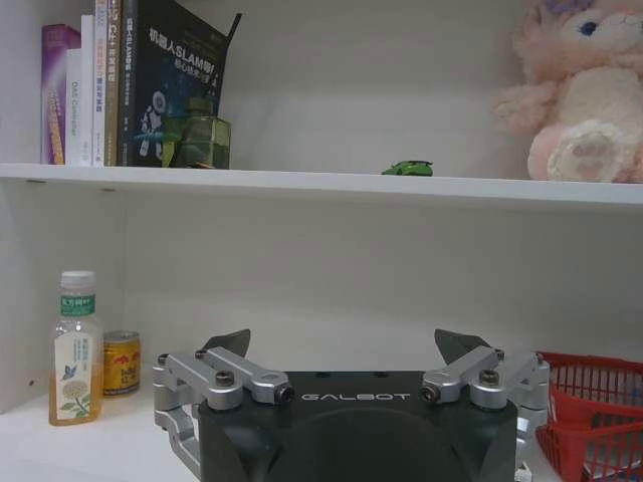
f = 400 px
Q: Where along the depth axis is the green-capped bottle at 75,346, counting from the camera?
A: 51.6 centimeters
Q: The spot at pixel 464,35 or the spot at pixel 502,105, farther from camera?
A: The spot at pixel 464,35
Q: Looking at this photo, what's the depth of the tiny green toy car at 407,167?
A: 43.9 centimeters
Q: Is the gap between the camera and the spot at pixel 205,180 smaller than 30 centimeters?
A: No
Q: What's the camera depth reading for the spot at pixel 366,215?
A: 64.8 centimeters
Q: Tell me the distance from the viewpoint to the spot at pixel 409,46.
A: 61.8 centimeters
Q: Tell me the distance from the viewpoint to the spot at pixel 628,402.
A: 56.0 centimeters
